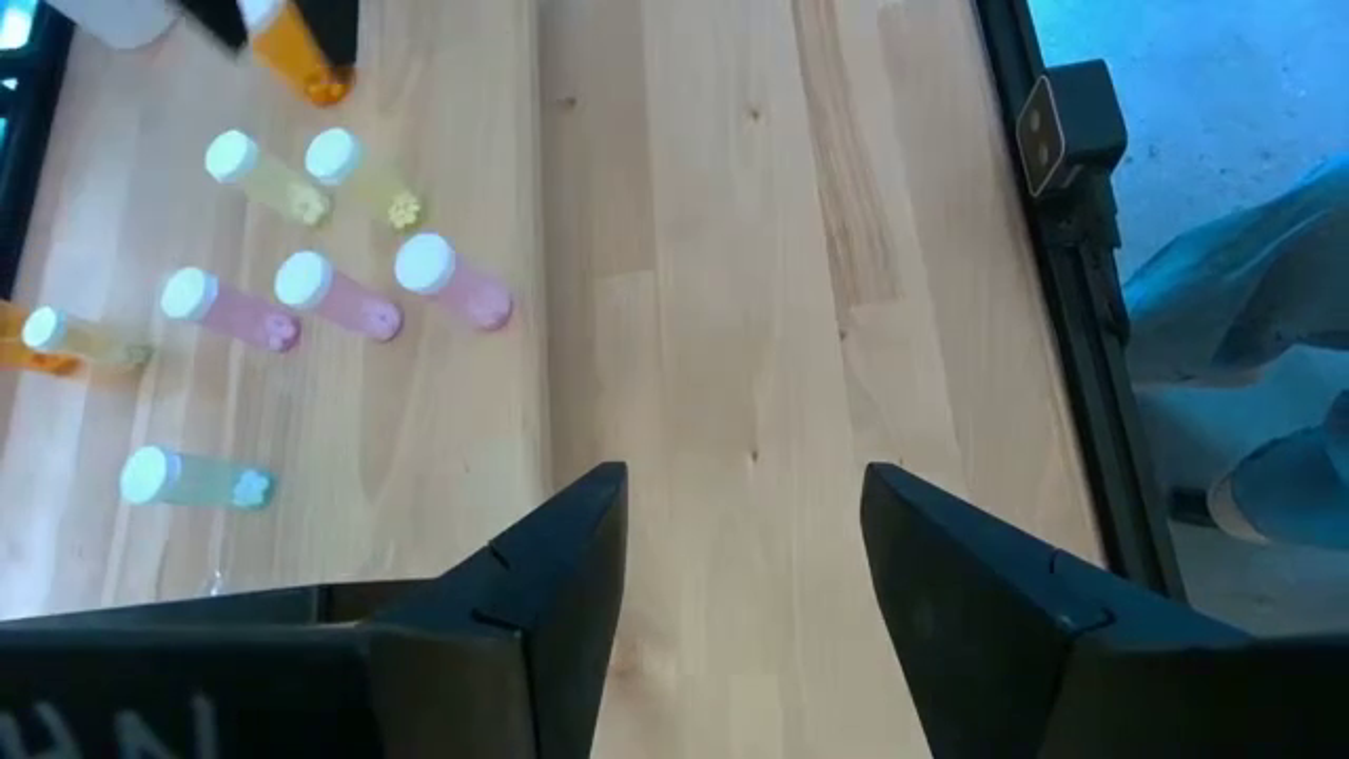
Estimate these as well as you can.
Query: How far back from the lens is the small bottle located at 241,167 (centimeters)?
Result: 35 cm
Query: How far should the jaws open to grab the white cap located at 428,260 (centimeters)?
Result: 3 cm
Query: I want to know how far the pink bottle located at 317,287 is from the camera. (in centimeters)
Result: 31 cm
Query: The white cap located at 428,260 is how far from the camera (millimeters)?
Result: 296 mm
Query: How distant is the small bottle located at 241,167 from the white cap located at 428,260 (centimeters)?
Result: 14 cm
